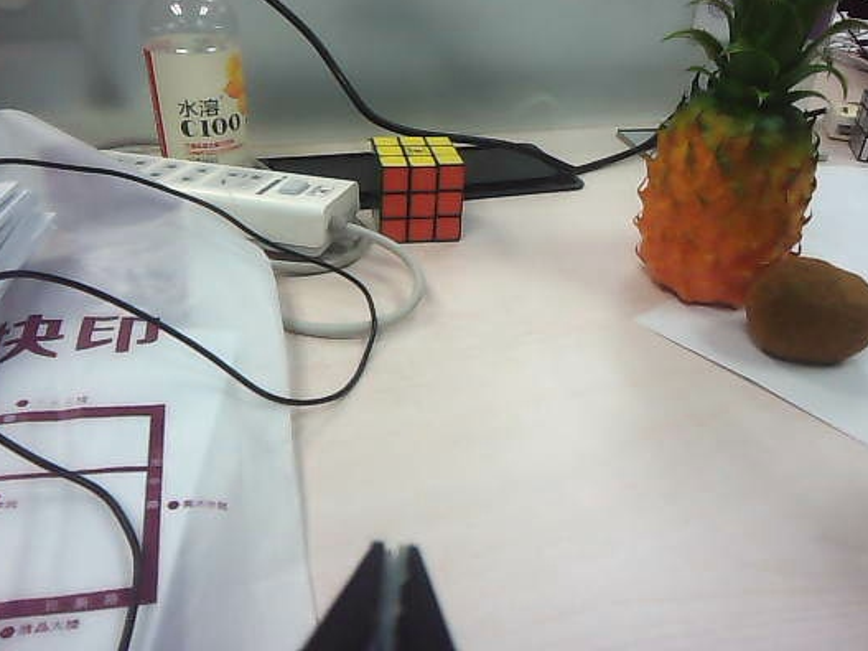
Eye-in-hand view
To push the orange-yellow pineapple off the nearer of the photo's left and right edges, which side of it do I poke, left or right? left
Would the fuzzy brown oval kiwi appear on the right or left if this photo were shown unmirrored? right
